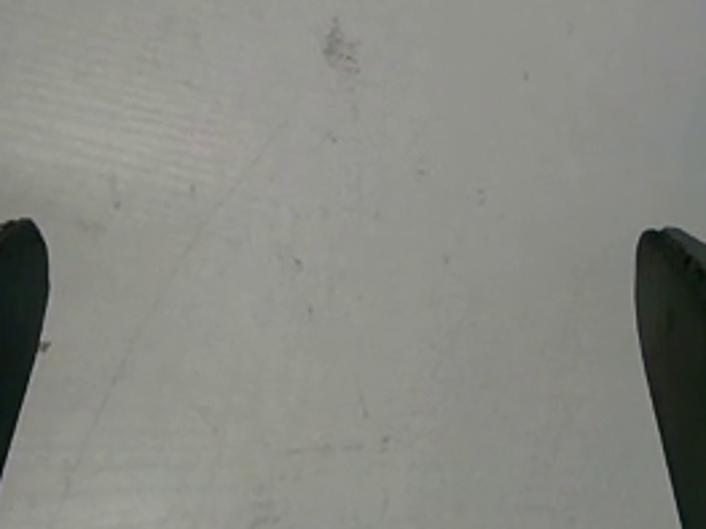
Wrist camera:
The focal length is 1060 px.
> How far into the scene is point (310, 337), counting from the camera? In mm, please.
334 mm
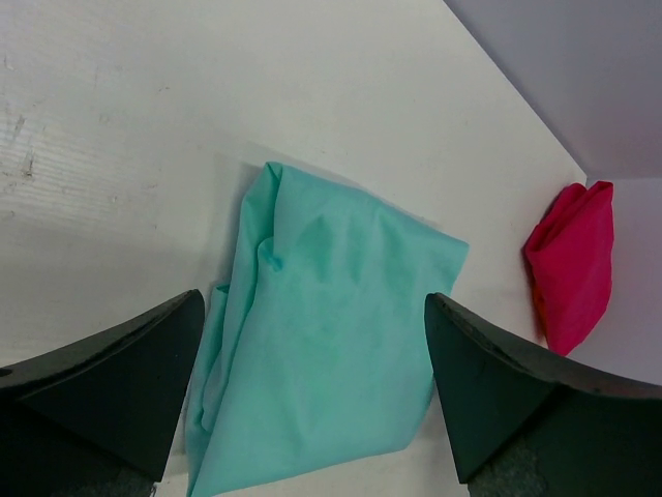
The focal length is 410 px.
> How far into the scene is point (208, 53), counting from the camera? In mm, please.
253 mm
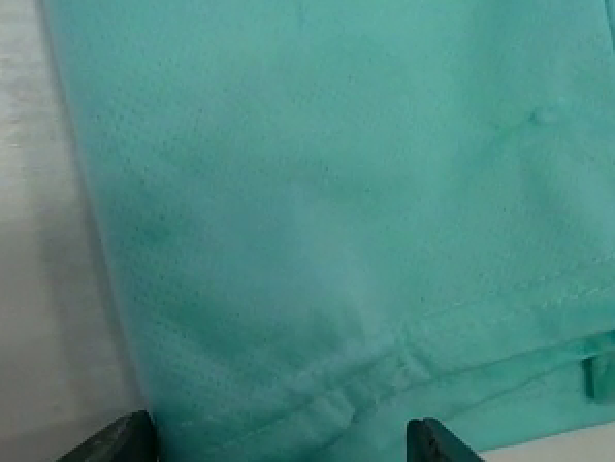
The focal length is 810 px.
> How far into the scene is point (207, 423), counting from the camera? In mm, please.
153 mm
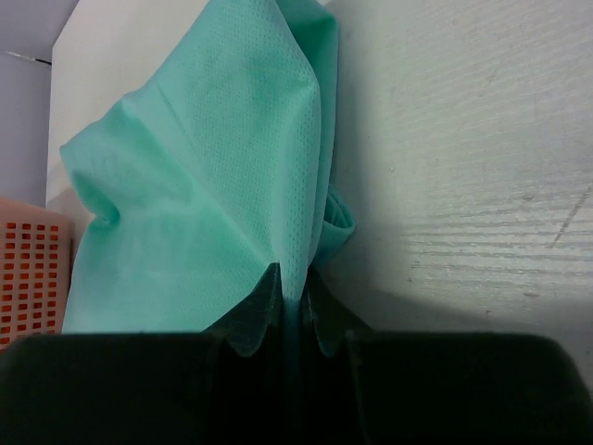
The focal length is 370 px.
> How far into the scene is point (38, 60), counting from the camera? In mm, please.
614 mm
